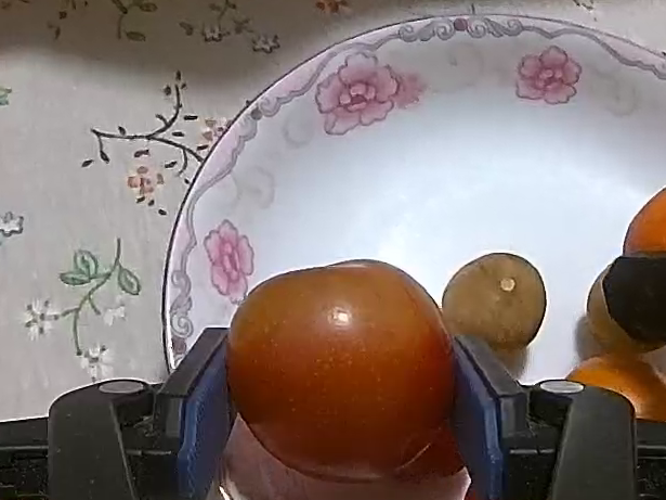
For a two-finger grasp, how wide is the large tomato at pixel (342, 354), in centimeters? Just the number.
=> 3.7
Between the large tomato at pixel (342, 354) and the white floral plate at pixel (427, 143), what's closest to the camera?
=> large tomato
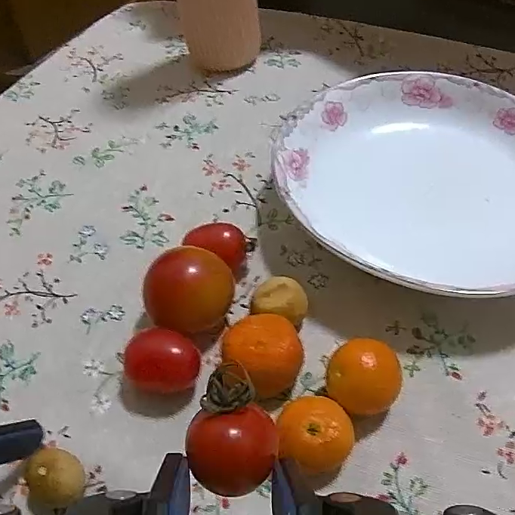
For a two-finger grasp, how wide is the cherry tomato at pixel (161, 362), in centimeters? Just the number.
=> 3.3
Between the plate at pixel (442, 184) and the cherry tomato at pixel (161, 362), what's closest to the camera?
=> cherry tomato
